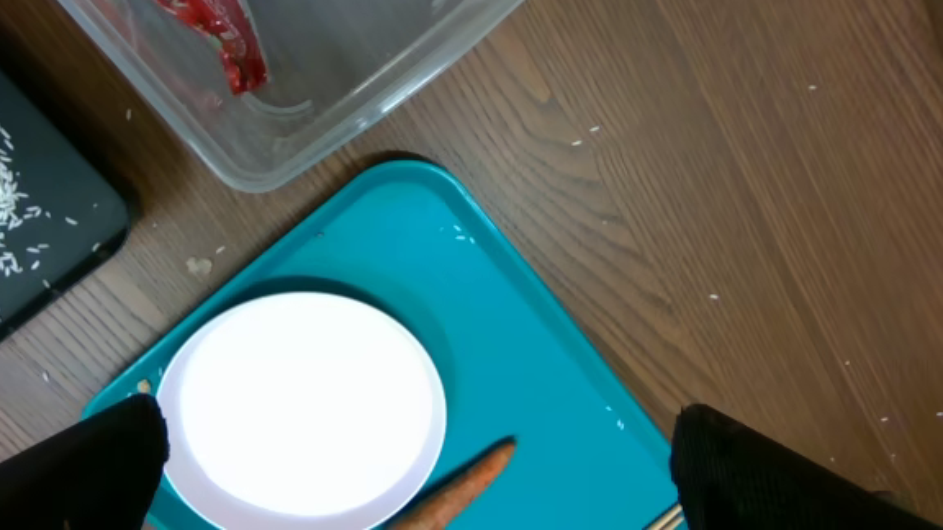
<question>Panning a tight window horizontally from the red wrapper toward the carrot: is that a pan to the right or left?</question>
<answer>right</answer>
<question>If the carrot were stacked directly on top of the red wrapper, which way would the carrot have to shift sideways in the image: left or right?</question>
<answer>left</answer>
